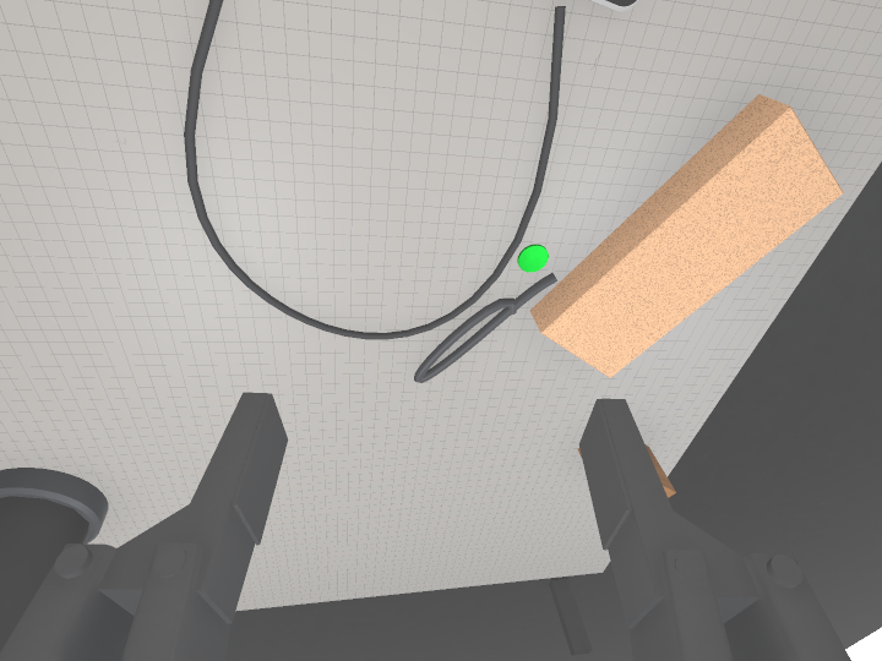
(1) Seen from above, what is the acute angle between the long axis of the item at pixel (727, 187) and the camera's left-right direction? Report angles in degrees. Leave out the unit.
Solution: 50
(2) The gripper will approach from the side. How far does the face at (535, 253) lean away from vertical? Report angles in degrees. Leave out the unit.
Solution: 90
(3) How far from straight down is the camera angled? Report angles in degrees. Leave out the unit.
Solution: 40
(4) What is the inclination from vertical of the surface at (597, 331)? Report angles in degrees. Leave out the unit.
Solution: 90
